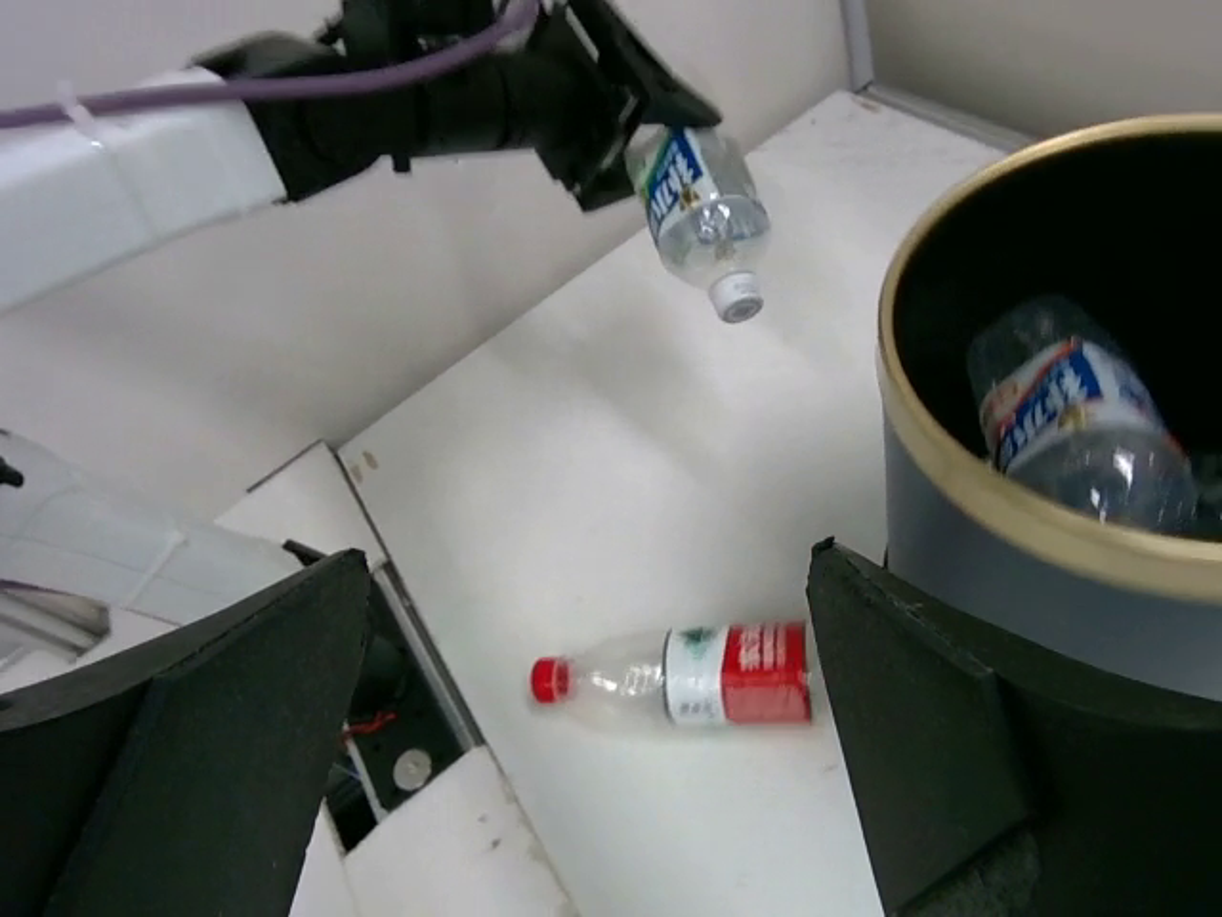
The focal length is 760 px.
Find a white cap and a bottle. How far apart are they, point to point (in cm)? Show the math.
White cap: at (736, 297), depth ≈ 47.5 cm
Bottle: at (711, 224), depth ≈ 45.5 cm
Gap across the image ≈ 4.3 cm
Depth gap = 47.5 - 45.5 = 2.0 cm
Total distance = √(gap across the image² + depth gap²) = √(4.3² + 2.0²) = 4.7 cm
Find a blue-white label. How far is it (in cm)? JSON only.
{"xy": [1072, 386], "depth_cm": 32.1}
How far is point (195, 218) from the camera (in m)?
0.332
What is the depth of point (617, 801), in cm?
49.9
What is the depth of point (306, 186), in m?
0.356
